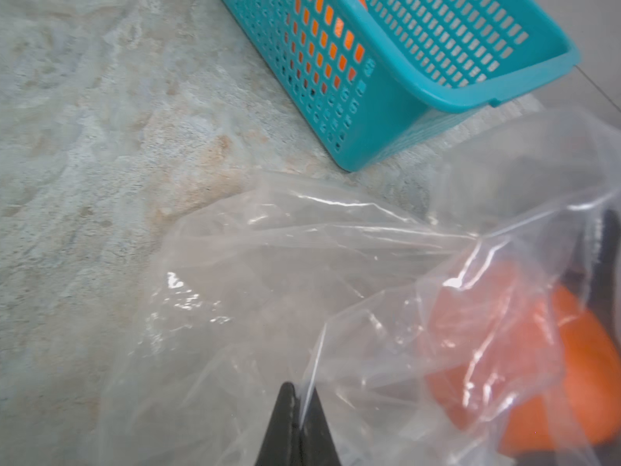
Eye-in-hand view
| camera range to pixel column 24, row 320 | 12.2 centimetres |
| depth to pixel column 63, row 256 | 13.8 centimetres |
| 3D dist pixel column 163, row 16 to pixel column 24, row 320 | 25.5 centimetres |
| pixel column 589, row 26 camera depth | 43.7 centimetres |
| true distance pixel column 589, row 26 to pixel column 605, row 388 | 59.5 centimetres |
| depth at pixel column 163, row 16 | 24.1 centimetres |
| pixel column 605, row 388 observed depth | 8.8 centimetres |
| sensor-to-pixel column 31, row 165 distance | 15.2 centimetres |
